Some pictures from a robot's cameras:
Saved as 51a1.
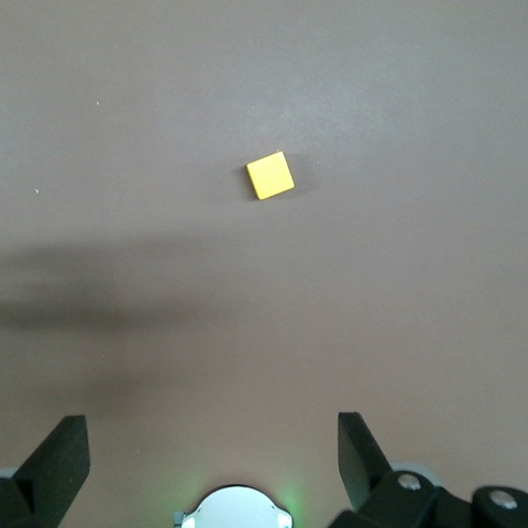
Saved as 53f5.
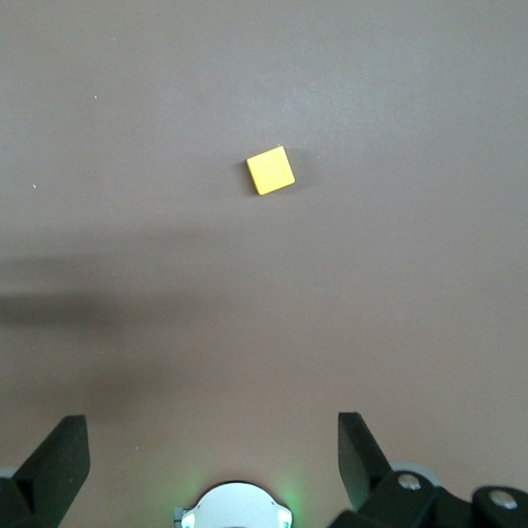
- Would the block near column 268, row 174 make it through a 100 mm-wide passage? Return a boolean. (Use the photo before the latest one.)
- true
